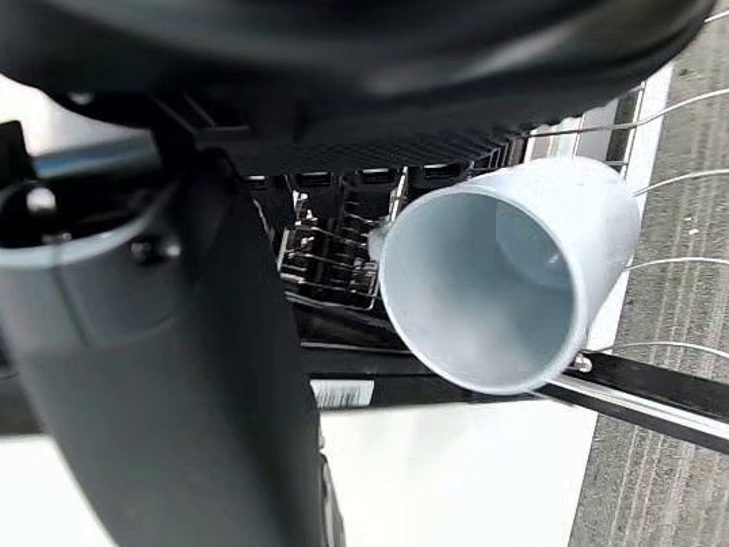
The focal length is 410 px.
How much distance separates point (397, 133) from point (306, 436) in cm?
5.3

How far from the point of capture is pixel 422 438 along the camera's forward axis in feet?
1.013

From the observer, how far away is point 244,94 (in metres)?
0.052

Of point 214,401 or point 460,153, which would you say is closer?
point 214,401

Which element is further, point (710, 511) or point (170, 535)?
point (710, 511)

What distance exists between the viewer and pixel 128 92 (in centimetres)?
4.8

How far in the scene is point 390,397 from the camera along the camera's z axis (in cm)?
27.6

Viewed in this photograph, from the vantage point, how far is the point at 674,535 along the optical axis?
0.547m

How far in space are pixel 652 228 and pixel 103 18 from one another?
762 millimetres

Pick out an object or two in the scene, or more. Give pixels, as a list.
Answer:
- pale cup (507, 278)

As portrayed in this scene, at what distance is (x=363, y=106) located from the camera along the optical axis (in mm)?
54

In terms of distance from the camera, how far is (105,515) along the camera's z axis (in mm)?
54

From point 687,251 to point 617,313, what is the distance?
0.427 feet

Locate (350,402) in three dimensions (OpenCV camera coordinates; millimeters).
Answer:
(-9, 79, 249)

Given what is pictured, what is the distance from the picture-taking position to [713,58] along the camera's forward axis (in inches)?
24.45

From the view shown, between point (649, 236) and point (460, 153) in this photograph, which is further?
point (649, 236)

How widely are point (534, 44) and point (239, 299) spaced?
4.8cm

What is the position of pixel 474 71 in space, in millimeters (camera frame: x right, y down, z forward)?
(13, -24, 49)
